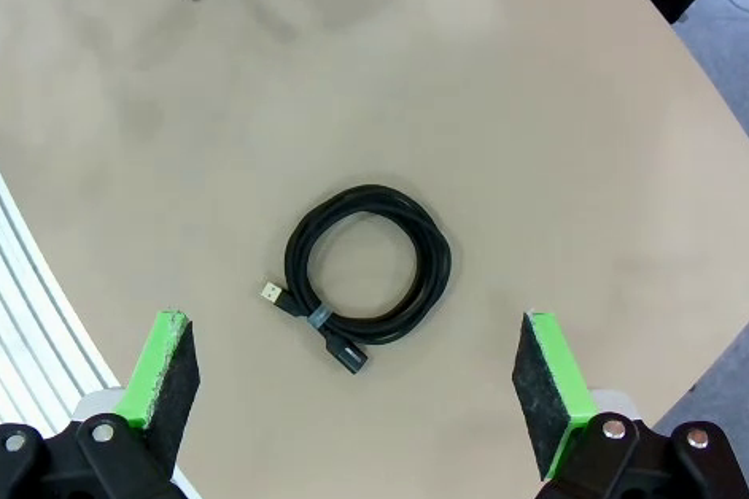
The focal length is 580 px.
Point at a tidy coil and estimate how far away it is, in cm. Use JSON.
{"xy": [364, 280], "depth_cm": 44.8}
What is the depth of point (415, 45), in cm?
48.3
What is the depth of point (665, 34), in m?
0.49
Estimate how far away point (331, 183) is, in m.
0.46
